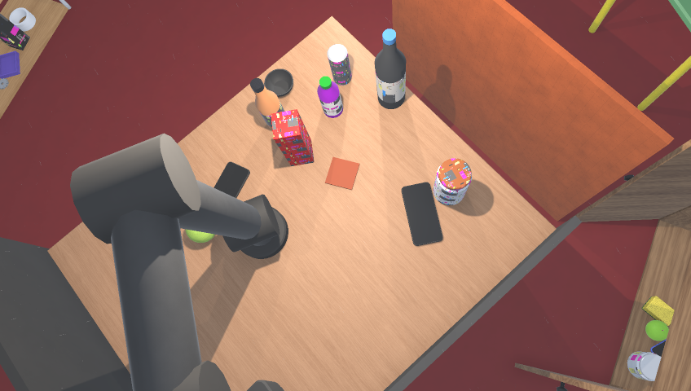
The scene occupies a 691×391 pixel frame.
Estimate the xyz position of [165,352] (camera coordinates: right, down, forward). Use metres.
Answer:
(-0.207, 0.181, 0.572)

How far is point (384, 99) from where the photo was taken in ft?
4.340

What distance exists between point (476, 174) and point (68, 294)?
3.621ft

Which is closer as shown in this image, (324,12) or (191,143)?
(191,143)

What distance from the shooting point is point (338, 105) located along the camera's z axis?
1.325m

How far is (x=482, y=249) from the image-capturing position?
48.93 inches

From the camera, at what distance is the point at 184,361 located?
22.93 inches

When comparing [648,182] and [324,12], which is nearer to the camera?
[648,182]

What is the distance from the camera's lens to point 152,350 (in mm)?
569

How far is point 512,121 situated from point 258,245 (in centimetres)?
89.5

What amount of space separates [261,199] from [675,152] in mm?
959

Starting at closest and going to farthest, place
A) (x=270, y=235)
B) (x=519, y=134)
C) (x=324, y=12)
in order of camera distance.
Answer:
1. (x=270, y=235)
2. (x=519, y=134)
3. (x=324, y=12)

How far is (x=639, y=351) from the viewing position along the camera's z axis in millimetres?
1690

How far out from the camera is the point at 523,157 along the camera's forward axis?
170.1cm

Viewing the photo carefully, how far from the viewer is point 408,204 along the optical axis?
50.55 inches

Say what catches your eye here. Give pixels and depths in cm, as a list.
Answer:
- phone (421,213): 127.4 cm
- bottle (330,98): 126.9 cm
- tile (342,173): 132.9 cm

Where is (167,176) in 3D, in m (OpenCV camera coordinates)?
(-0.208, -0.022, 0.579)

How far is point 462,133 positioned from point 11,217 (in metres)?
1.906
